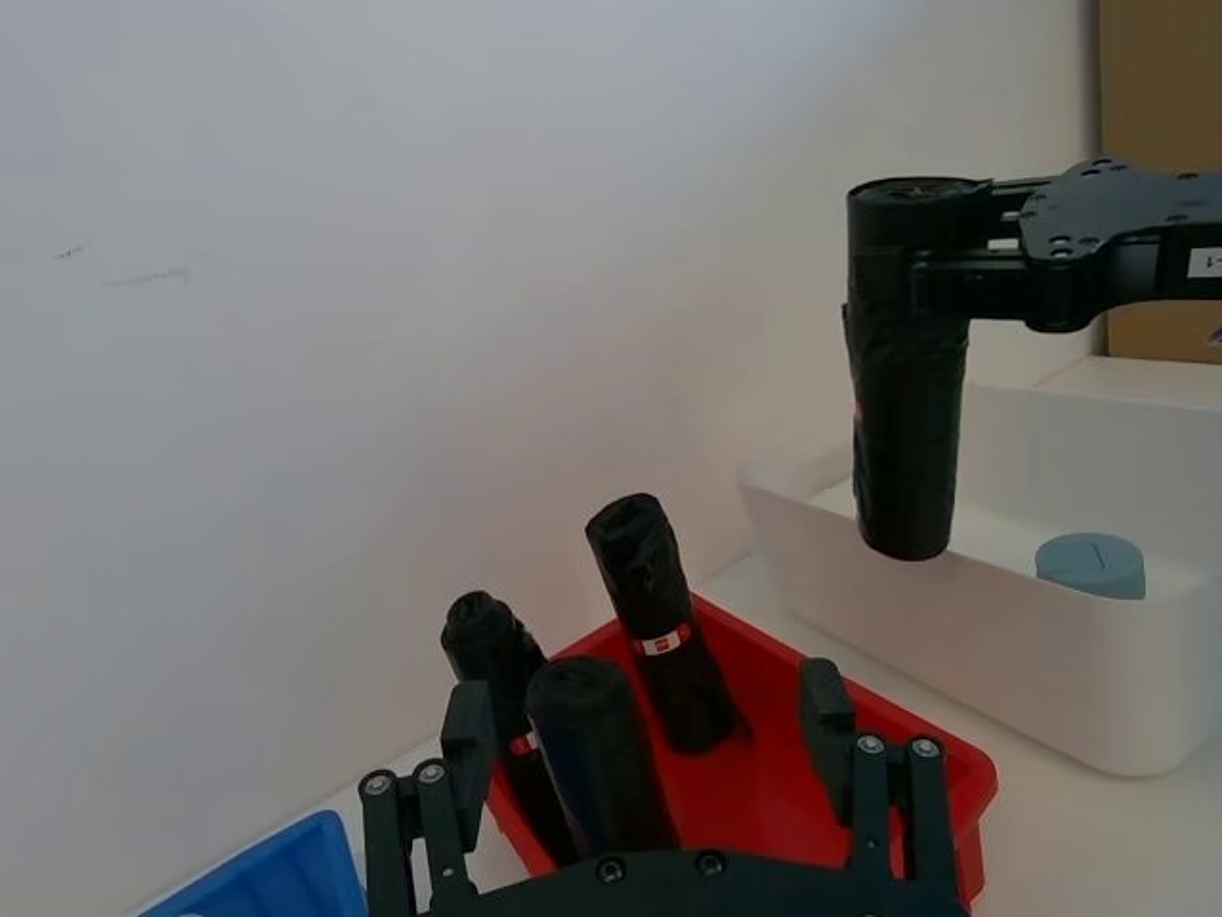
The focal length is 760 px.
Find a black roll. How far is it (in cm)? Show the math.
Pixel: (583, 707)
Edges: (551, 777), (648, 741)
Span in pixels = √((648 − 551)² + (777 − 741)²) = 103 px
Real span ≈ 3.8 cm
Depth = focal length × real span / span in pixels = 760 × 3.8 / 103 = 28.0 cm
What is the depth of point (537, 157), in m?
0.505
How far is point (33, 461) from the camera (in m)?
0.397
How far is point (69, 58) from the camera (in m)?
0.380
